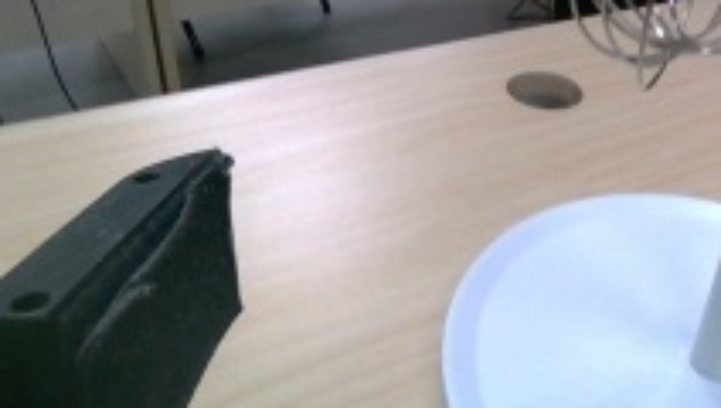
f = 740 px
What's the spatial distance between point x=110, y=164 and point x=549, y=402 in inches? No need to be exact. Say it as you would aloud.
ten inches

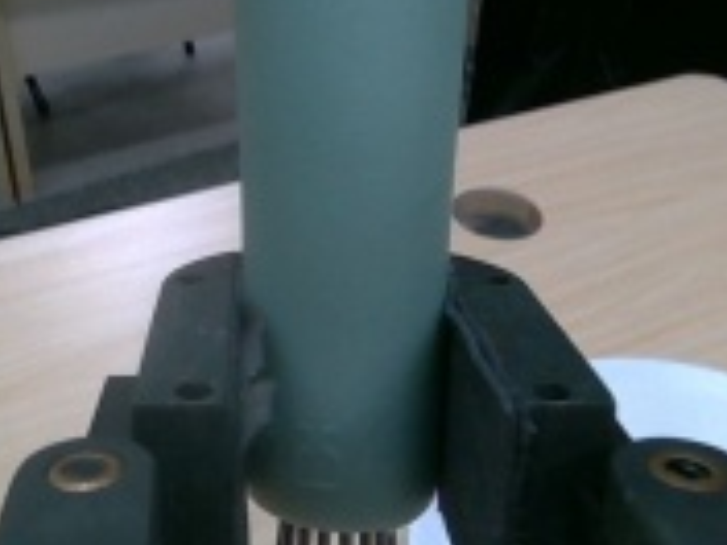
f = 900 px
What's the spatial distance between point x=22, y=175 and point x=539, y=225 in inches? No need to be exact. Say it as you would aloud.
fifty-four inches

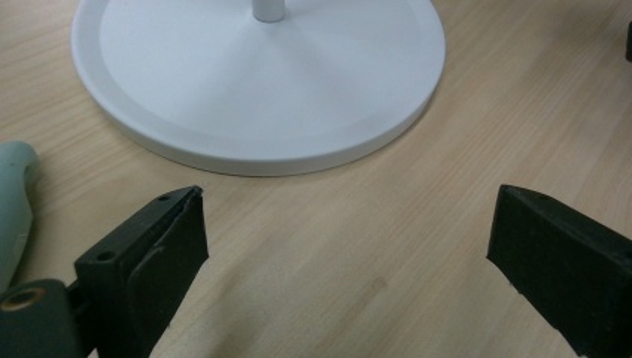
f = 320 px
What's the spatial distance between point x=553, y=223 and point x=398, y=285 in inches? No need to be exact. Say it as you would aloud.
three inches

